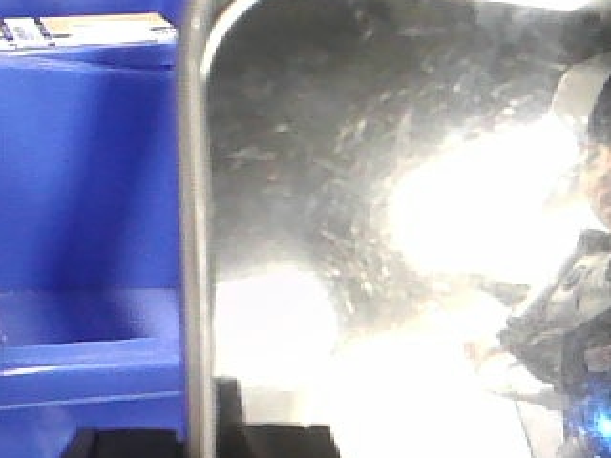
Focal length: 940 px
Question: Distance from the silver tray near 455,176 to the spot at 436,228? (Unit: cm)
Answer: Approximately 1.0 centimetres.

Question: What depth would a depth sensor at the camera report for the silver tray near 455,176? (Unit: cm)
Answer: Approximately 18.2 centimetres.

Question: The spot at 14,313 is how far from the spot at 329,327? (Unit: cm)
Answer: Approximately 47.5 centimetres.

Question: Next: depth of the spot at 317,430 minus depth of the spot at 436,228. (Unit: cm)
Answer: Approximately -7.1 centimetres.

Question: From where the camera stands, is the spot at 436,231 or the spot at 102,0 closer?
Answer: The spot at 436,231.

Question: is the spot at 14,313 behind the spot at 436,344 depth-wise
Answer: Yes.

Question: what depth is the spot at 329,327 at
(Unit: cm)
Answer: Approximately 17.1 centimetres.

